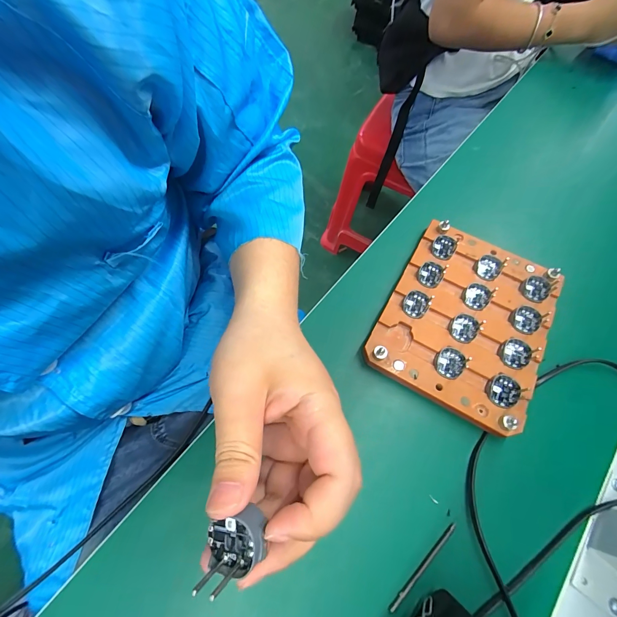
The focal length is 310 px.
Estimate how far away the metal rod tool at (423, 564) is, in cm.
24.7
